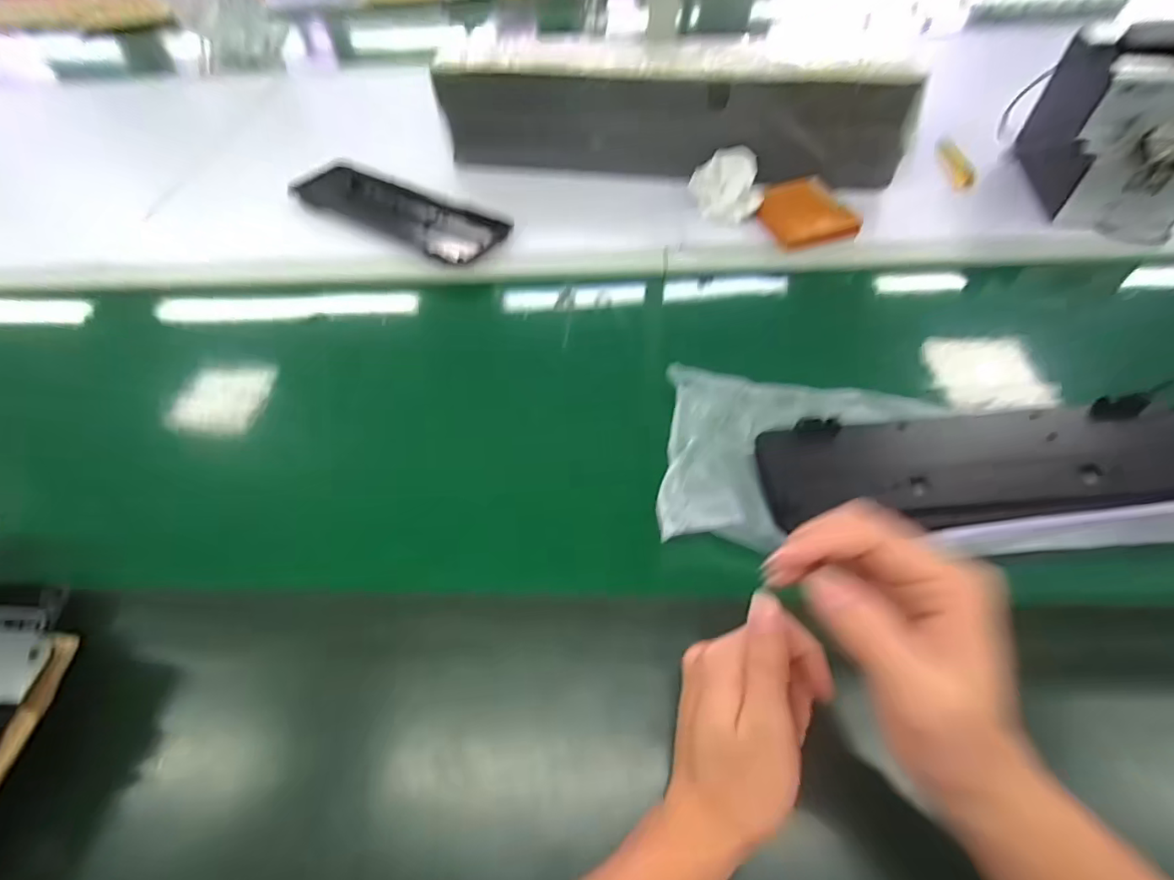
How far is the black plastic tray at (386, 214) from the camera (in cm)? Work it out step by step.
Edges: (297, 182), (491, 251)
Real size ≈ 28.2 cm
Size in pixels = √((491 − 297)² + (251 − 182)²) = 206 px
Focal length ≈ 540 px
Depth = focal length × real size ÷ size in pixels = 540 × 28.2 ÷ 206 = 73.9 cm
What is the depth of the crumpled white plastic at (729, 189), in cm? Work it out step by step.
Edges: (732, 147), (732, 224)
Real size ≈ 9.6 cm
Size in pixels = 224 − 147 = 77 px
Depth = focal length × real size ÷ size in pixels = 540 × 9.6 ÷ 77 = 67.3 cm
